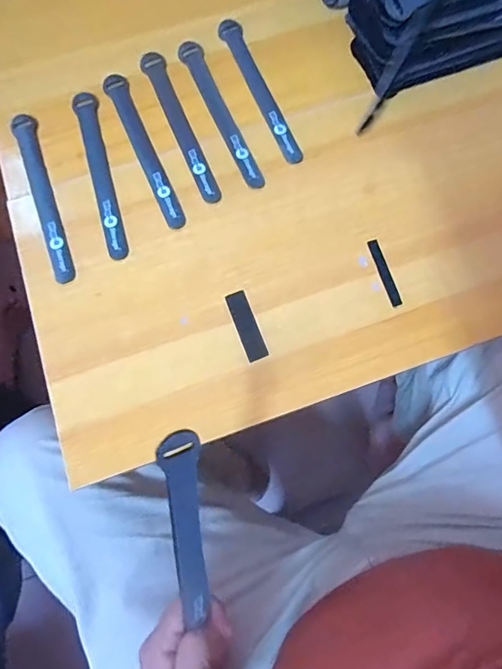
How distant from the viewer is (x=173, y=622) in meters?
0.325

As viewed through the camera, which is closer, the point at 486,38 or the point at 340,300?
the point at 340,300

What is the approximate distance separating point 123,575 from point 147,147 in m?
0.420

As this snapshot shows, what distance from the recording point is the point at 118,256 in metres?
0.450

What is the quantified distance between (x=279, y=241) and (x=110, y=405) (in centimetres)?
22.2

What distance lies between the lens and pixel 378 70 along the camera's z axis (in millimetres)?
463

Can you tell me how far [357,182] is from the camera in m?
0.452

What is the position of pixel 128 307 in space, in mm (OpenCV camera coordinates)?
(-116, -25, 441)

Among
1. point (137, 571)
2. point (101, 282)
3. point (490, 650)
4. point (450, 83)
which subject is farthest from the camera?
point (450, 83)

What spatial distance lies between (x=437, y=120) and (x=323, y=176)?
0.526 feet

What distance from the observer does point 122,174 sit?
1.571 feet

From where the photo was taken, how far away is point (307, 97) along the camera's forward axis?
504 millimetres

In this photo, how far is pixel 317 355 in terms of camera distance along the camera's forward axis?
0.402m

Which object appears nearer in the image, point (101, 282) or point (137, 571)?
point (137, 571)

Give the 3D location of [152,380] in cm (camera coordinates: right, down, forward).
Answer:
(-9.1, 4.4, 42.6)

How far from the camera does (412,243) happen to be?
434 mm

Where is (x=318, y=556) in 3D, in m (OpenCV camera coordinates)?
(0.072, 0.232, 0.454)

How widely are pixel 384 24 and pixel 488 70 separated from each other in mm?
156

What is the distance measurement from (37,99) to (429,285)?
0.461 m

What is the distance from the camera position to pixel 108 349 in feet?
1.419

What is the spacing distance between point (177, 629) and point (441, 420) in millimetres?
329

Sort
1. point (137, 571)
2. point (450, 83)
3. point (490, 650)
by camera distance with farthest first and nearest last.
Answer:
point (450, 83) > point (137, 571) > point (490, 650)
